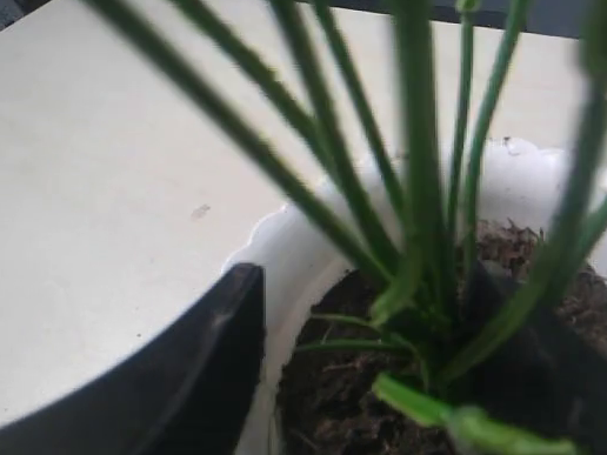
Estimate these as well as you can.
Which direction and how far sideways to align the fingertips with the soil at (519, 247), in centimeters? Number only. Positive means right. 4.2
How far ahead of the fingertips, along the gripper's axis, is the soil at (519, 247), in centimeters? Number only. 4.0
